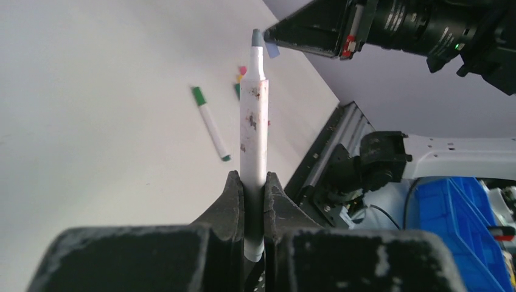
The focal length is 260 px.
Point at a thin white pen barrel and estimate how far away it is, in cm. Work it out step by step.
Pixel: (213, 131)
Endpoints: (202, 104), (225, 157)
Size in pixels = √((225 - 202)² + (157 - 104)²) = 58 px
Real size ≈ 8.7 cm
Depth = focal length · real size / size in pixels = 260 · 8.7 / 58 = 39.0 cm
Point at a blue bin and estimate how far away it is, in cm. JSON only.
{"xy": [450, 219], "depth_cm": 63.7}
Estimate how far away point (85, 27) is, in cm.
33.2
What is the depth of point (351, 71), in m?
0.697
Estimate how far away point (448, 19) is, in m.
0.252
